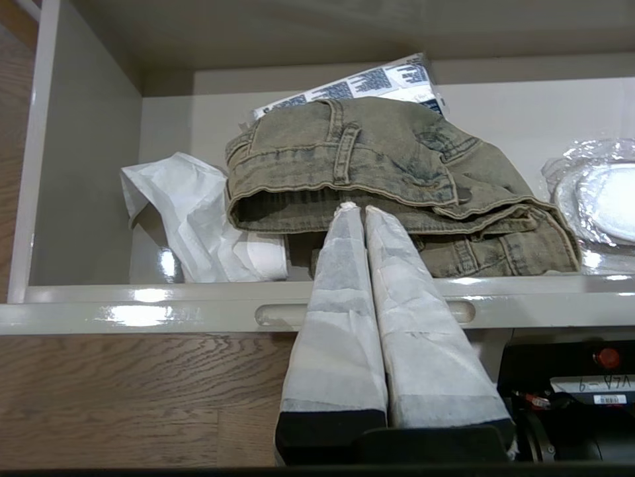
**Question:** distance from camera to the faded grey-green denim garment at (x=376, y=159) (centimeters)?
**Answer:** 32.4 centimeters

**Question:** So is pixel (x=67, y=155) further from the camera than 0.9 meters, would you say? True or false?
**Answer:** false

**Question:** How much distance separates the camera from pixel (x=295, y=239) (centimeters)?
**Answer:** 43.0 centimeters

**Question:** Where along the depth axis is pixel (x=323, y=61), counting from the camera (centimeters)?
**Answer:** 50.5 centimeters

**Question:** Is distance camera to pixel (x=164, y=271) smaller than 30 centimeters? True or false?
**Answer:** false

